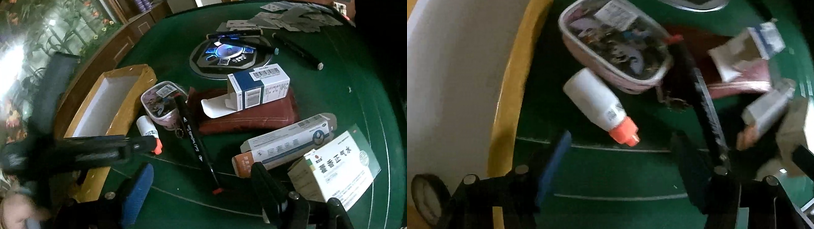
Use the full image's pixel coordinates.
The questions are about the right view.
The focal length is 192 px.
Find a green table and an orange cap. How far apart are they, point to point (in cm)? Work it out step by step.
Green table: at (622, 219), depth ~ 14.3 cm
Orange cap: at (625, 131), depth ~ 14.2 cm
Gap across the image ~ 8.6 cm
Depth gap = 14.3 - 14.2 = 0.1 cm
Distance = sqrt(gap across the image**2 + depth gap**2) = sqrt(8.6**2 + 0.1**2) = 8.6 cm
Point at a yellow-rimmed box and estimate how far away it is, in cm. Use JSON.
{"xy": [523, 46], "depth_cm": 13.6}
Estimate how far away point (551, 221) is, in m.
0.132
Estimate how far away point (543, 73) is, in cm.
16.6
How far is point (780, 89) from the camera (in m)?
0.196
